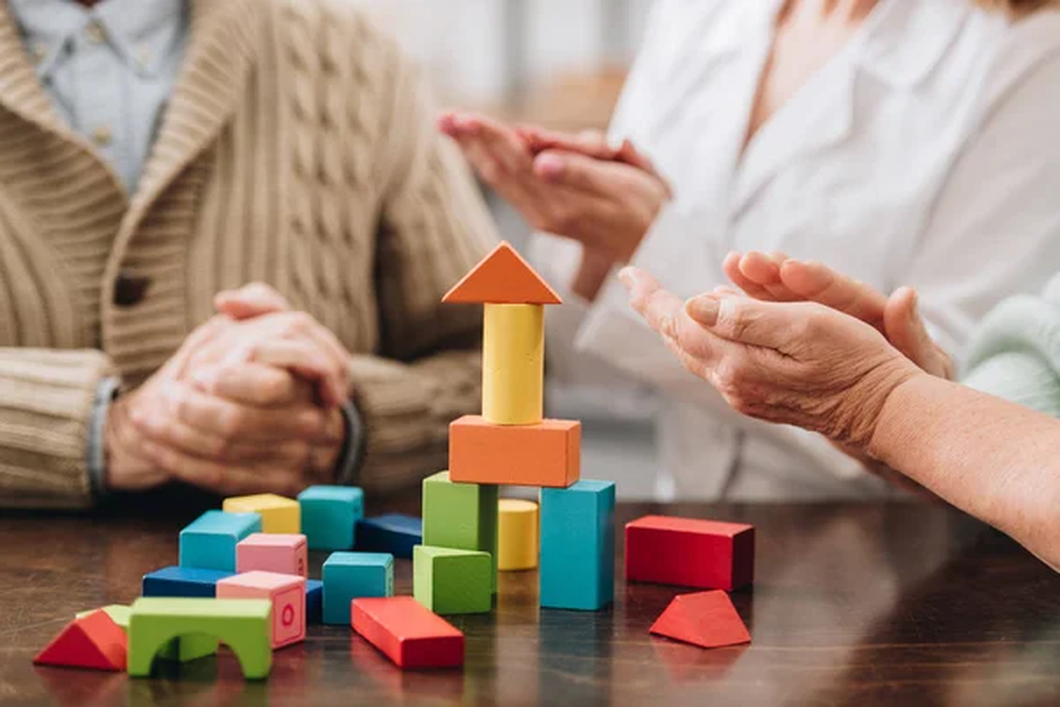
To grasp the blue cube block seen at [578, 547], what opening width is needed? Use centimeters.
3.5 cm

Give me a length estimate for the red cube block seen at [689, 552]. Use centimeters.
6.4 cm

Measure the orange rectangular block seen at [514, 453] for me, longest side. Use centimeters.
6.2 cm

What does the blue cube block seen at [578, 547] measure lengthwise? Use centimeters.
6.1 cm

